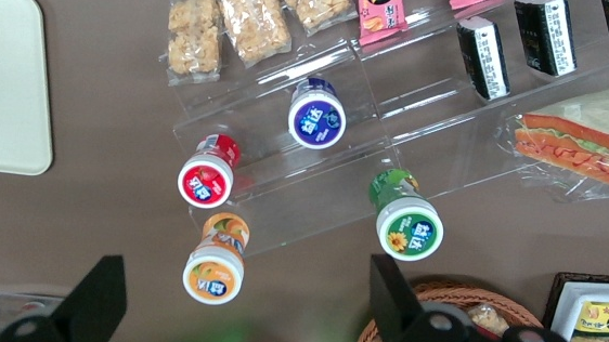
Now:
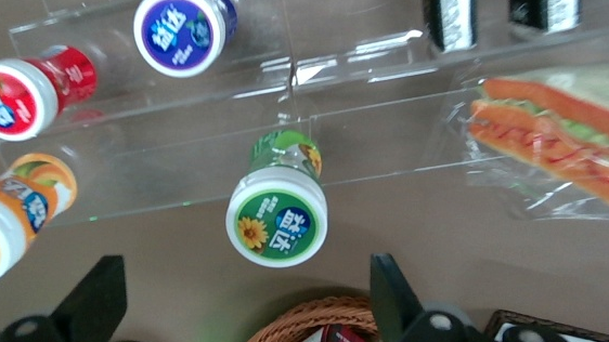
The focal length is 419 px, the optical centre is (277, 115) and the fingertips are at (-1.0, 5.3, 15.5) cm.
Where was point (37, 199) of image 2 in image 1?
[238, 244]
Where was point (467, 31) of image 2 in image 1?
[503, 85]
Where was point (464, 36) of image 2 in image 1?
[501, 88]
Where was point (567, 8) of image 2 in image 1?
[567, 59]
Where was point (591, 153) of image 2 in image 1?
[599, 158]
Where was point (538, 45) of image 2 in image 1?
[552, 86]
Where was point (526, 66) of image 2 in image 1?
[546, 100]
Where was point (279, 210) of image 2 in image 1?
[413, 224]
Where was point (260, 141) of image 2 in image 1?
[376, 180]
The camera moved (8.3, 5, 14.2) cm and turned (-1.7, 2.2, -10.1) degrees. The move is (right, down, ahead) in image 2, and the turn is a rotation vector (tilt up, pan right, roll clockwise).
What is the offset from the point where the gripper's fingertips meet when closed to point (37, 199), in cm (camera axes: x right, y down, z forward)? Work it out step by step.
Match in image 1: (238, 244)
Lens distortion: small
Without the rotation = (238, 244) rotated by (1.7, -2.2, 10.1) degrees = (201, 221)
Shift in x = 201 - 37 = 164 px
Pixels from centre = 201 - 277 = -76 px
Depth = (focal length * move right - pixels from centre * move ahead) / shift = (419 * 8.3 - (-76) * 14.2) / 164 = (3477.7 - (-1079.2)) / 164 = 4556.9 / 164 = 27.8 cm
Right of the camera ≈ -16.1 cm
Down from the camera ≈ 5.7 cm
From the fingertips = (right, down, depth) - fingertips = (-16.1, 5.7, 27.8) - (-1.0, 5.3, 15.5) = (-15.1, 0.4, 12.3) cm
Would the fingertips close on that exact spot? no
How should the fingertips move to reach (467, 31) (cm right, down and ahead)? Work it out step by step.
Match in image 1: (503, 85)
Lens distortion: small
Without the rotation = (503, 85) rotated by (1.7, -2.2, 10.1) degrees = (486, 111)
Shift in y = 111 - 31 = 80 px
Pixels from centre = 111 - 115 = -4 px
Depth = (focal length * move down - pixels from centre * move ahead) / shift = (419 * 5 - (-4) * 14.2) / 80 = (2095 - (-56.8)) / 80 = 2151.8 / 80 = 26.9 cm
Right of the camera = (x - centre x) * depth / focal length = (467 - 277) * 26.9 / 419 = 12.2 cm
Down from the camera = (y - centre y) * depth / focal length = (31 - 115) * 26.9 / 419 = -5.4 cm
From the fingertips = (right, down, depth) - fingertips = (12.2, -5.4, 26.9) - (-1.0, 5.3, 15.5) = (13.2, -10.7, 11.4) cm
Would the fingertips close on that exact spot? no
